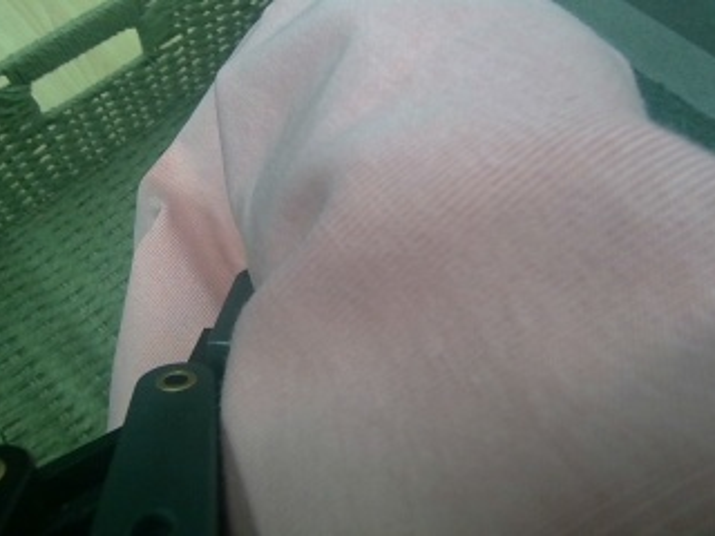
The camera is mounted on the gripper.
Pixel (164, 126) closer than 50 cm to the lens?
yes
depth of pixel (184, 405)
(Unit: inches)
2.8 in
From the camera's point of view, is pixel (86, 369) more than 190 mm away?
yes
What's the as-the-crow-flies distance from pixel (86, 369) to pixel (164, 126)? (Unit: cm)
19.7 cm
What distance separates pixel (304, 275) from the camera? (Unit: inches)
2.8 in
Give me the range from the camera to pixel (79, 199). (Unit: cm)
34.3 cm
